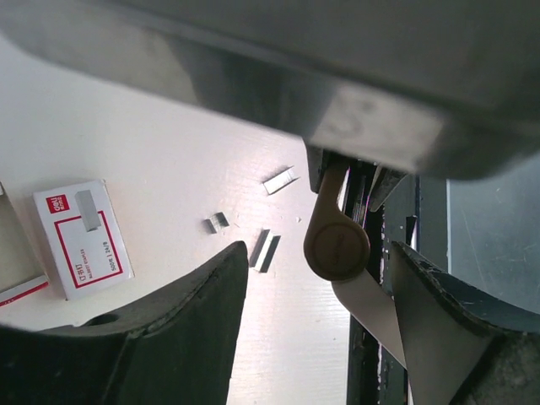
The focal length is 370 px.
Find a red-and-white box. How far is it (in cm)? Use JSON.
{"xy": [75, 211], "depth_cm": 22.4}
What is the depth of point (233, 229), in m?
0.300
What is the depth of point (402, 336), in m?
0.124
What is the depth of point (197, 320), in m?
0.085
